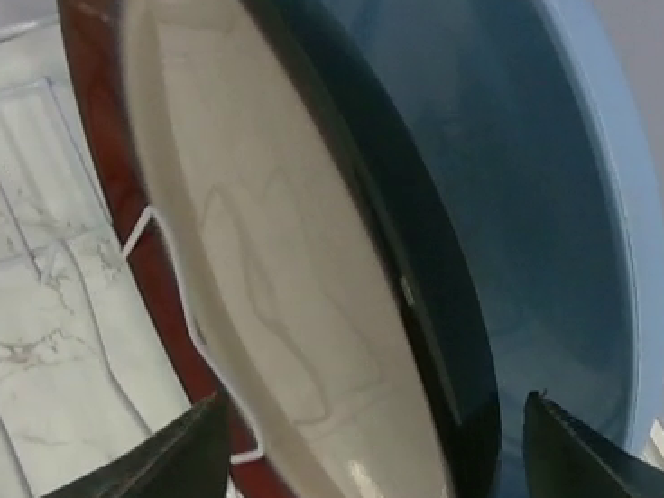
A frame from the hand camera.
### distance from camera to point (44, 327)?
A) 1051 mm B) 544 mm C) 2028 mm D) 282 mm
D

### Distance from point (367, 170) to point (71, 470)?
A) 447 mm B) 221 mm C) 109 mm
B

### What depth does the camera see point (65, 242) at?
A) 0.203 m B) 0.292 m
B

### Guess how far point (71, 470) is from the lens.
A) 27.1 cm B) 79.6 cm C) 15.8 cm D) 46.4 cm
A

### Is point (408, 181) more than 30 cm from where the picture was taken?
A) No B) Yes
A

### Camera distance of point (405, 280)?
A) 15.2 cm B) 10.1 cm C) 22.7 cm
B

